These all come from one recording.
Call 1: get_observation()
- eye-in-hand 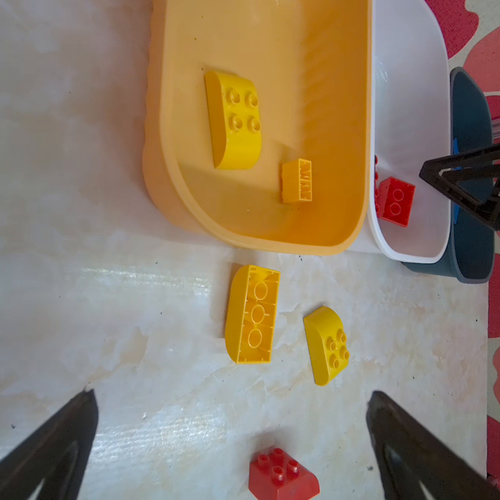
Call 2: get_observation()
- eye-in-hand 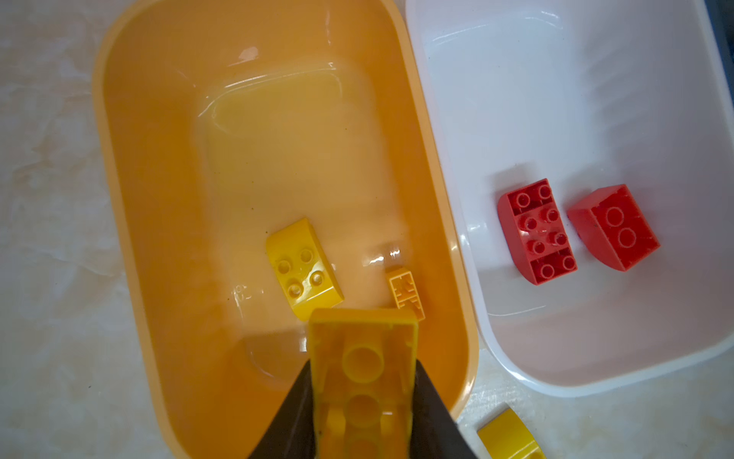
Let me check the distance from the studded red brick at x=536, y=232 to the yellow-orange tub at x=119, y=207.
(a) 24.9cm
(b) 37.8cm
a
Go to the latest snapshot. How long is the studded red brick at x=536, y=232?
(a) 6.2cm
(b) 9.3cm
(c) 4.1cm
a
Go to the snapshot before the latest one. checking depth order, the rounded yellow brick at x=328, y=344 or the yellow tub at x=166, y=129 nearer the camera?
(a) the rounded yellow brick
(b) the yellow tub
b
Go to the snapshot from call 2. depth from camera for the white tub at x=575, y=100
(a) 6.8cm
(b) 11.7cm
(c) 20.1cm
c
